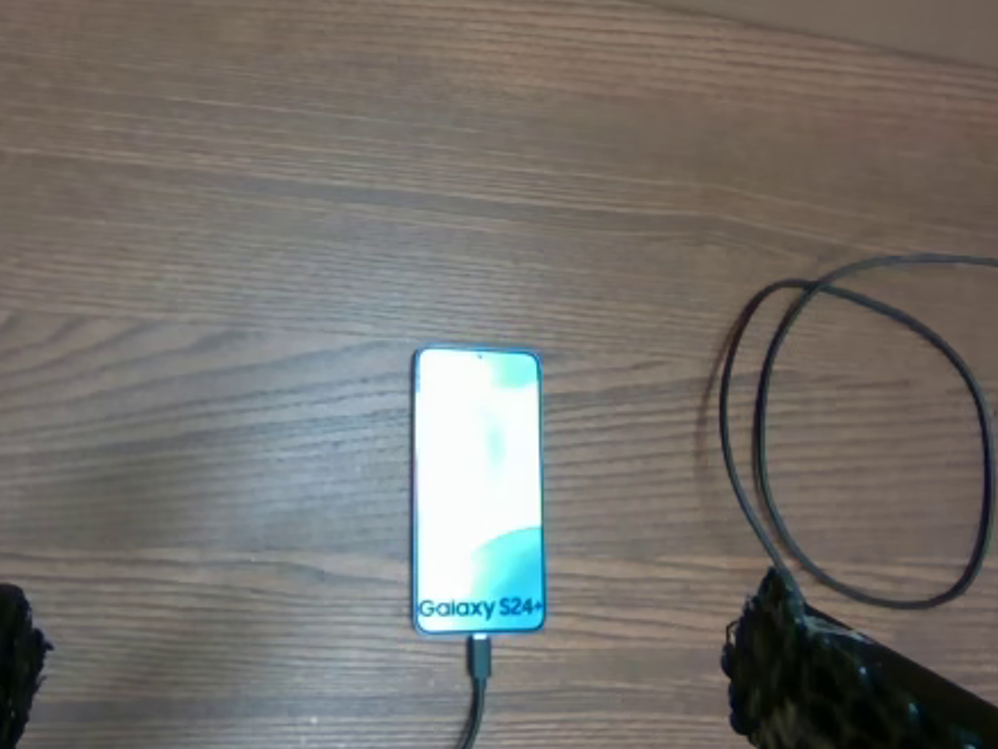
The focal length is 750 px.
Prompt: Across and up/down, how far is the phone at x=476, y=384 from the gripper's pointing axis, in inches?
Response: The gripper should go 1.7 in right and 4.9 in down.

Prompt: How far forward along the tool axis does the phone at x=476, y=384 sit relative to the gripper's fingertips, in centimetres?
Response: The phone at x=476, y=384 is 30.7 cm ahead.

